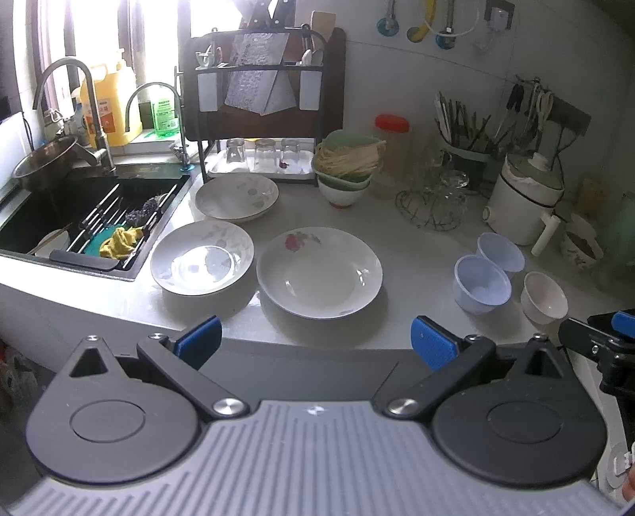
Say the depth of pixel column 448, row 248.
The range from the camera to pixel column 448, row 248 is 592 millimeters.
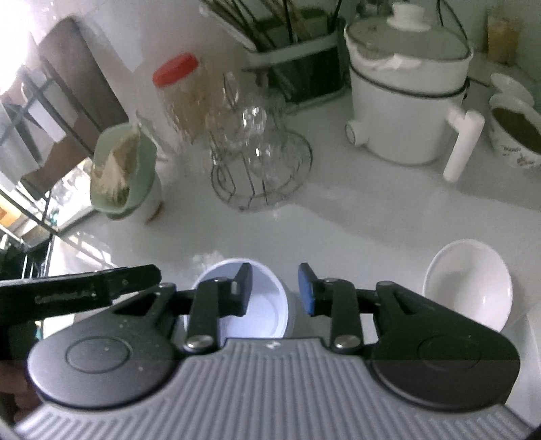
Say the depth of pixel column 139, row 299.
The range from the camera to pixel column 139, row 299 is 76 millimeters.
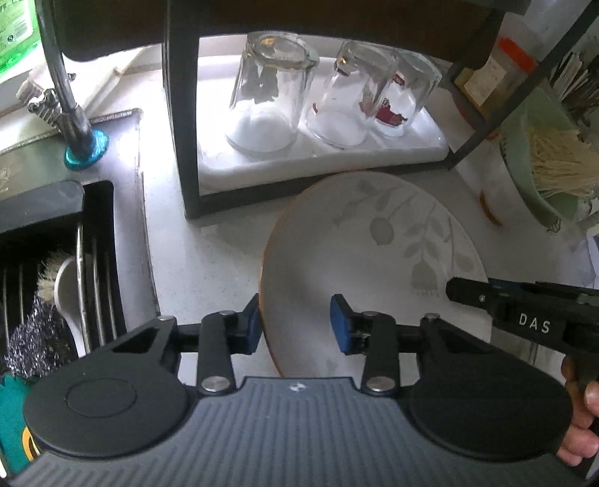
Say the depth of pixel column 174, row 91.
The range from the camera to pixel column 174, row 91 is 87 millimeters.
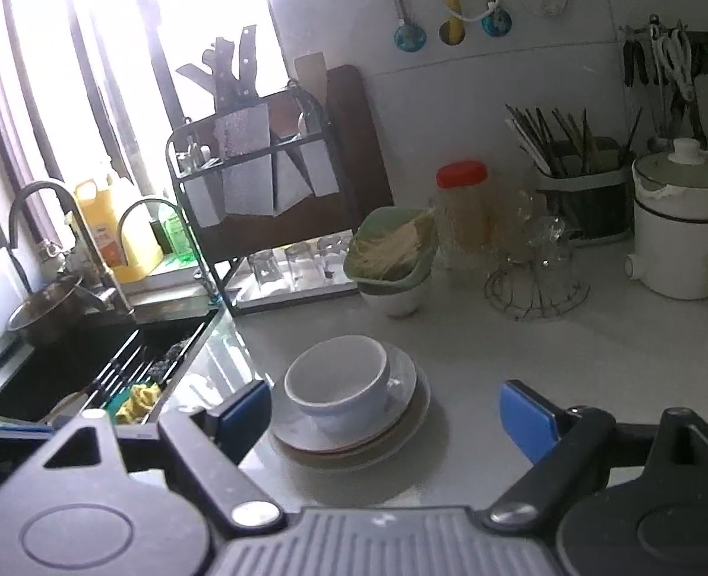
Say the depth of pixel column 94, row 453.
The range from the camera to pixel column 94, row 453 is 77 millimeters.
